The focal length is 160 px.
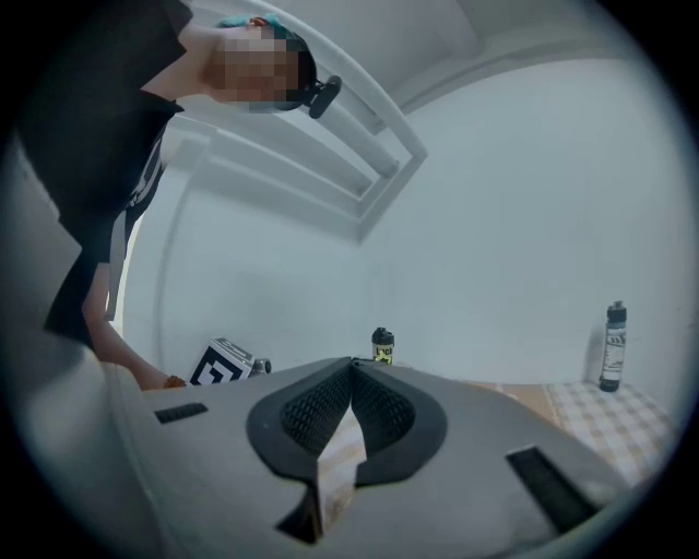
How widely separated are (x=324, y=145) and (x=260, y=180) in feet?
1.328

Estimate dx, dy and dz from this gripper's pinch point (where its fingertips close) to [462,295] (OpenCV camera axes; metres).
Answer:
(0.471, 0.020, 0.498)

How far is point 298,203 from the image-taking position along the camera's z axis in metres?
0.813

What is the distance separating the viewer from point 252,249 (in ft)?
2.097

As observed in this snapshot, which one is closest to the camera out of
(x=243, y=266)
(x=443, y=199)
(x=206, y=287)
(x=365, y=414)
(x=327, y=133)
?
(x=365, y=414)

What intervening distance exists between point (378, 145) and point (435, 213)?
487 mm

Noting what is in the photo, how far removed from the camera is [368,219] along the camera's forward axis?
3.481ft

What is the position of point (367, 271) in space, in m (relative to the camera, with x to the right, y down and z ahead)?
(0.106, -0.039, 1.012)

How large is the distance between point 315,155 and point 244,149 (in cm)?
39.4

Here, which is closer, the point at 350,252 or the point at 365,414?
the point at 365,414

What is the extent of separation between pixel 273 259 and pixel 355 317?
0.553 m

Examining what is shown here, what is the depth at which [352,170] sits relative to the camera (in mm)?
959

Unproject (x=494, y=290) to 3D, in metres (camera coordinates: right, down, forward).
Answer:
(0.552, 0.051, 0.515)

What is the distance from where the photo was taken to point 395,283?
2.796ft

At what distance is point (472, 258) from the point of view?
1.942 ft

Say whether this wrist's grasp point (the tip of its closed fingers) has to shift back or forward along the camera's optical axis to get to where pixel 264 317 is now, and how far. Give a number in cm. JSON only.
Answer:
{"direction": "forward", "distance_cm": 52.7}

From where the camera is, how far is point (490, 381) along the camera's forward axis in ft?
1.464

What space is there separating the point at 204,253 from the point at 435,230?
0.997 metres

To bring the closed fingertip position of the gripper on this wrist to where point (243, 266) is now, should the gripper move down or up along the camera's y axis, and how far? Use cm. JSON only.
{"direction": "up", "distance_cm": 9.7}

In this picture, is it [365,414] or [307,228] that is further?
[307,228]

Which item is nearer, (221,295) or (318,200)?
(221,295)

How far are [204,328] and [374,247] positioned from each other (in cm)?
93.2

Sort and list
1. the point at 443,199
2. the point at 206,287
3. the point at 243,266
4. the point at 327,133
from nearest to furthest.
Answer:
the point at 206,287
the point at 243,266
the point at 443,199
the point at 327,133

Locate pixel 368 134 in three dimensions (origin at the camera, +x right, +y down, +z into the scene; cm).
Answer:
(9.4, -74.1, 69.5)

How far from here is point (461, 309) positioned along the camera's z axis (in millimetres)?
600

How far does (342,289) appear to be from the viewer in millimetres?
922

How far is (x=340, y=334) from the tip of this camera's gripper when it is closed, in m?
0.802
